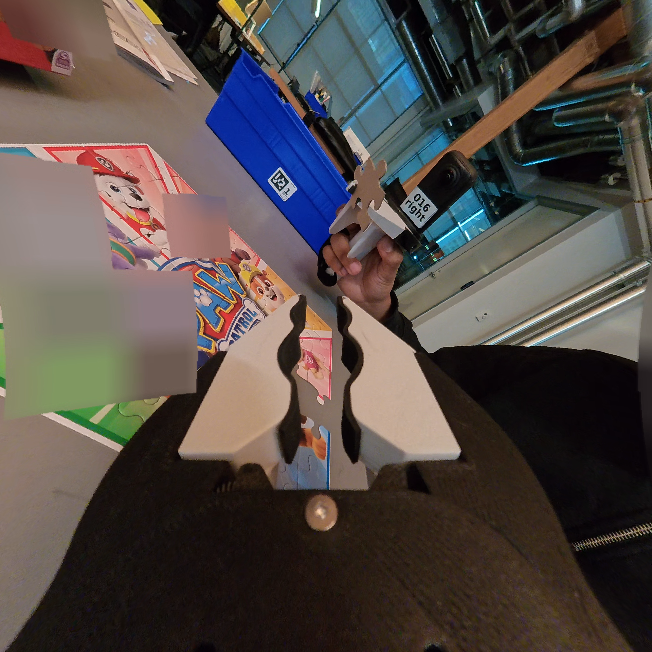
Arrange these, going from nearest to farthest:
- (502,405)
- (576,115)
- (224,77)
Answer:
1. (502,405)
2. (576,115)
3. (224,77)

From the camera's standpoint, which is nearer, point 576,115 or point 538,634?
point 538,634

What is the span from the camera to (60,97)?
0.633ft

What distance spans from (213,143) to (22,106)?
0.827ft

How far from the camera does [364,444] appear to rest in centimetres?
7.1

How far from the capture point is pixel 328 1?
16.035 ft

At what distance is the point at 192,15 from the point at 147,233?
100.64 inches

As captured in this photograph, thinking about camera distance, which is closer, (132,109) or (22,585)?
(22,585)

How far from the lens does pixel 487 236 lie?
12.106ft

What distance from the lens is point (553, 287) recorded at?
9.107 ft

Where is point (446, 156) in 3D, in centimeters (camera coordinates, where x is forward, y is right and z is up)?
(29.4, 12.9, 18.2)

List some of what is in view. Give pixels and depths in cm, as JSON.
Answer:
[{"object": "grey table", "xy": [53, 501], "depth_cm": 8.9}, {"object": "assembled cartoon jigsaw", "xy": [225, 292], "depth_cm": 22.1}]

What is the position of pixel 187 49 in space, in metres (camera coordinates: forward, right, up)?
(1.941, -0.984, 1.965)

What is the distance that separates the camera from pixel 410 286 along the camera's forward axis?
4101mm

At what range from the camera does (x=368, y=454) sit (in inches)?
2.84

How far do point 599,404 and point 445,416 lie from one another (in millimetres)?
343

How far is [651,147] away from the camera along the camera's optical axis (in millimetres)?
1923

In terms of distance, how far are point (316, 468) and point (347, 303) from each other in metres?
0.131
